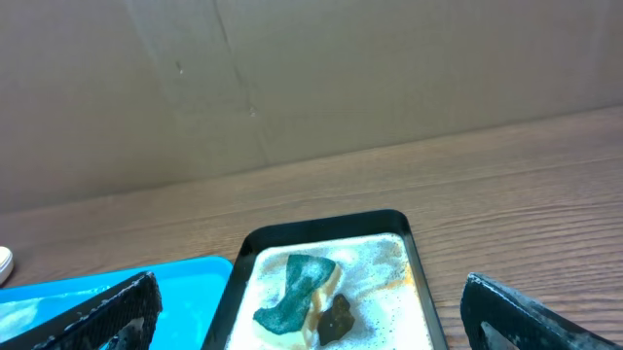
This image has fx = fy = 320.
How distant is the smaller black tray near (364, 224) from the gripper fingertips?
0.281 m.

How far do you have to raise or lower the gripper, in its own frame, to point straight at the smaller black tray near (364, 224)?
Down by 0.134 m.

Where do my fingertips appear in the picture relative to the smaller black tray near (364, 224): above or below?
Below.

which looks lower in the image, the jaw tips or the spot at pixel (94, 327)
The spot at pixel (94, 327).

